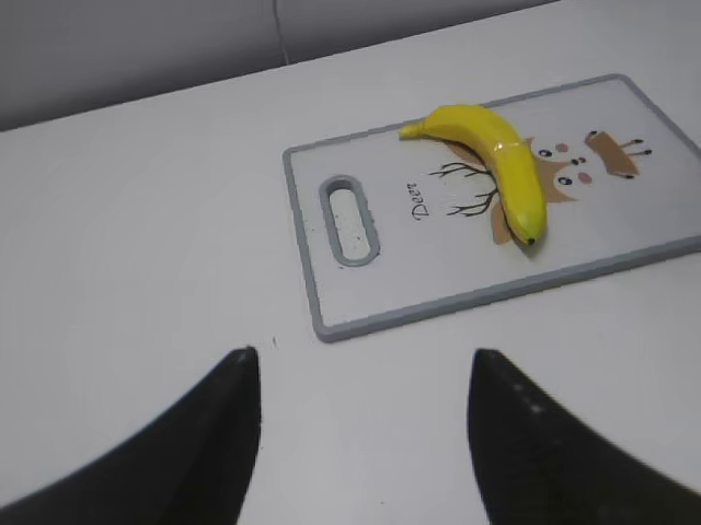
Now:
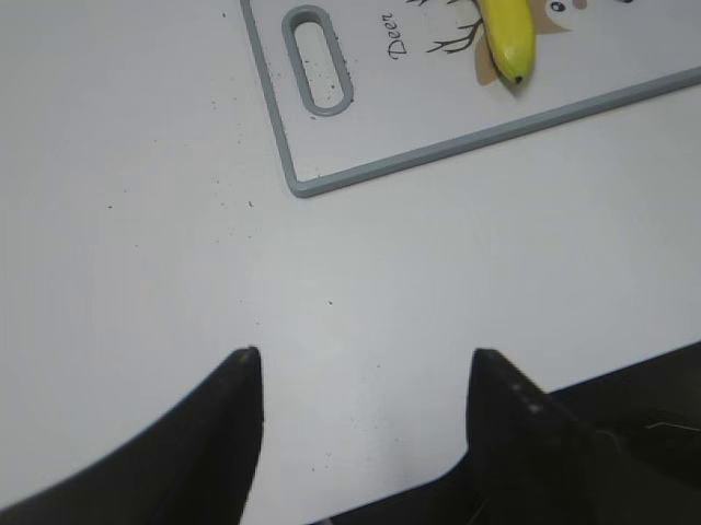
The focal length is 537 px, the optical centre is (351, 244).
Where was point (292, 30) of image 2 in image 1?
[328, 194]
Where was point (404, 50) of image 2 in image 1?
[427, 213]
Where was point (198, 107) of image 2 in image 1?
[239, 256]
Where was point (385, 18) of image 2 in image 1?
[409, 186]
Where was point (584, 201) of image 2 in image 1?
[604, 357]
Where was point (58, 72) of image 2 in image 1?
[120, 224]
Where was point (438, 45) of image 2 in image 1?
[457, 209]
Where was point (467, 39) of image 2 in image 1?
[483, 205]
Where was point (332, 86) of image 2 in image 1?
[360, 242]
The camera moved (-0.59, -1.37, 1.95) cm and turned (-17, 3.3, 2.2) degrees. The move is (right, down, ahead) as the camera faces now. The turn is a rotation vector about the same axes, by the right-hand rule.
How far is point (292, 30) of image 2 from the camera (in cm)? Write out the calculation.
Match in image 1: (328, 194)
Lens distortion: small
Corrected for the turn = (328, 194) rotated by (17, -3.3, -2.2) degrees = (288, 25)
Parallax in y = 25 - 30 = -5 px, too small to triangulate
Estimated depth ≈ 43.9 cm
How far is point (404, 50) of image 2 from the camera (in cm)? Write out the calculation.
Match in image 1: (427, 213)
Lens distortion: small
Corrected for the turn = (427, 213) rotated by (17, -3.3, -2.2) degrees = (395, 44)
Parallax in x = 395 - 404 = -9 px, too small to triangulate
Estimated depth ≈ 41.8 cm
